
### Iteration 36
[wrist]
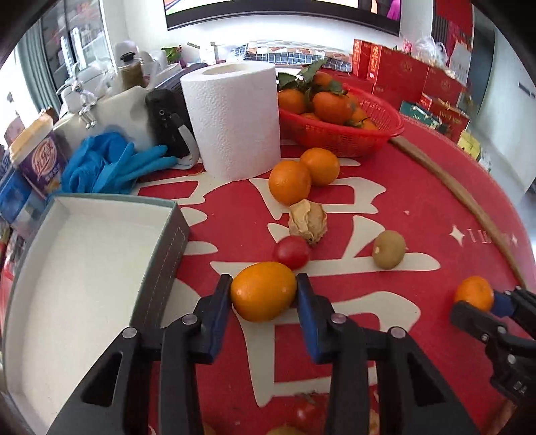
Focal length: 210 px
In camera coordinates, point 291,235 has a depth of 5.1 inches.

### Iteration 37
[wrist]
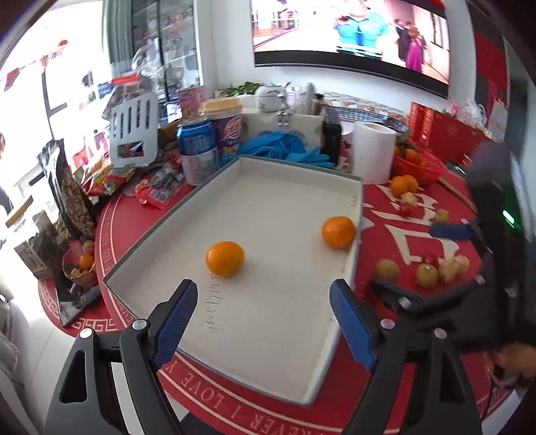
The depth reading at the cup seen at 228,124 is 12.3 inches.

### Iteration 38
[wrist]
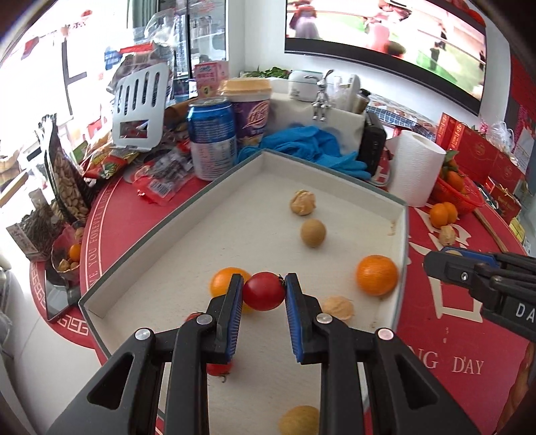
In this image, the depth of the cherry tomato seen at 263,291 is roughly 4.2 inches.
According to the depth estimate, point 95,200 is 10.2 inches from the camera.
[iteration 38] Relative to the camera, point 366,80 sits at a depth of 49.5 inches.
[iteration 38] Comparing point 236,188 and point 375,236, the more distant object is point 236,188.
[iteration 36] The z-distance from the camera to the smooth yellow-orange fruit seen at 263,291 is 3.8 inches.
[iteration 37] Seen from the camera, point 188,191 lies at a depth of 12.8 inches.
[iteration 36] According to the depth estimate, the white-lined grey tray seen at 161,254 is 4.5 inches from the camera.
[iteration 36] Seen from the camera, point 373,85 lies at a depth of 36.4 inches.
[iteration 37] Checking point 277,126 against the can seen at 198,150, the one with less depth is the can seen at 198,150.
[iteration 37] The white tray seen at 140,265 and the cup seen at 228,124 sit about 10.1 inches from each other.
